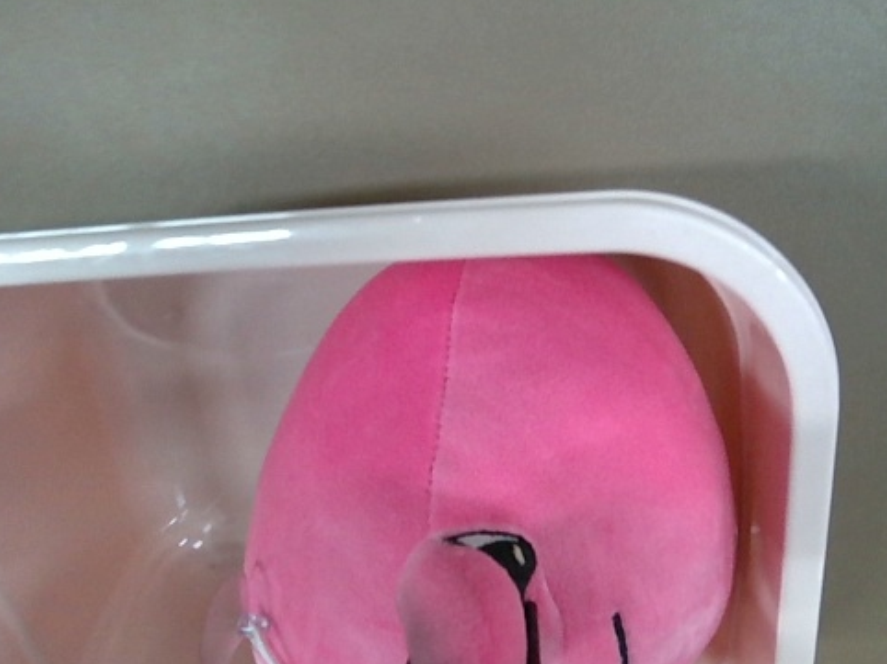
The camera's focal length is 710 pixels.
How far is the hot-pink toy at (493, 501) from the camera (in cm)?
18.8
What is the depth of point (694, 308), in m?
0.27
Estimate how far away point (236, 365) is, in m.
0.35
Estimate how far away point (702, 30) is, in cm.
27.8
